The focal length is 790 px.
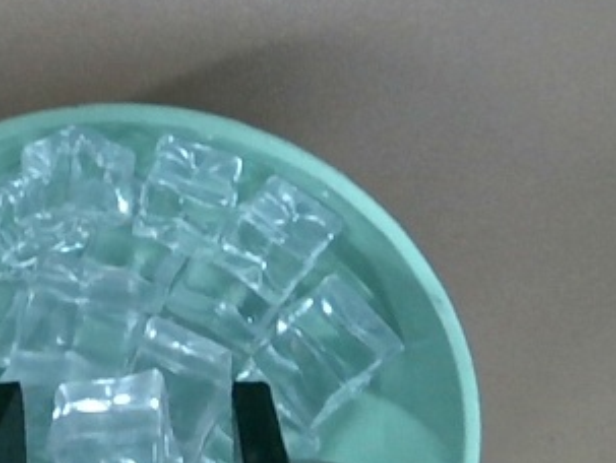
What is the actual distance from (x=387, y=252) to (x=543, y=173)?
0.207 ft

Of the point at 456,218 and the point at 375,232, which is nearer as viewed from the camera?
the point at 375,232

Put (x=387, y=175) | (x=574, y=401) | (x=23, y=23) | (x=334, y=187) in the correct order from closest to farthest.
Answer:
(x=334, y=187) < (x=23, y=23) < (x=387, y=175) < (x=574, y=401)

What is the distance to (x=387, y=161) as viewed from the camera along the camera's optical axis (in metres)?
0.197

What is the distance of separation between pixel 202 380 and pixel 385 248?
5.2 centimetres

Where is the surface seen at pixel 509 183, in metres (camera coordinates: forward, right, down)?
(0.204, 0.049, -0.012)

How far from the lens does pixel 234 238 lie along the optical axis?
170 mm

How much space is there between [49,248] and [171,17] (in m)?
0.061

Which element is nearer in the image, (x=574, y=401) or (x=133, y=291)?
(x=133, y=291)

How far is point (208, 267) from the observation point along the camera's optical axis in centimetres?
17.3

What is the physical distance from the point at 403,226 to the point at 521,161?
3.3 centimetres

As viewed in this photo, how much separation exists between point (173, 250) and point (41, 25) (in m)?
0.062

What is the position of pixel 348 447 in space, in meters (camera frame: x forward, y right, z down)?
(0.186, 0.008, 0.048)

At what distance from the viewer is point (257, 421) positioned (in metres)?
0.144

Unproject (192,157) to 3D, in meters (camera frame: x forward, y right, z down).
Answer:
(0.162, -0.024, -0.015)

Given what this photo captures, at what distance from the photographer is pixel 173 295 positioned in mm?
174

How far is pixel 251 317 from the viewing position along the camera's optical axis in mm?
177

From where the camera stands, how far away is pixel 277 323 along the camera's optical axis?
0.178 metres

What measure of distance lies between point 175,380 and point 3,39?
8.9 centimetres

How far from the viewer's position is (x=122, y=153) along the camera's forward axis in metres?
0.160

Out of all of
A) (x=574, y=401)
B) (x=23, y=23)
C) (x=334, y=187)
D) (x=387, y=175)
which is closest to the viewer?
(x=334, y=187)

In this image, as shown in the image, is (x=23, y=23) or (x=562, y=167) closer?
(x=23, y=23)

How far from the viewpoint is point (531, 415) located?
22.4 cm
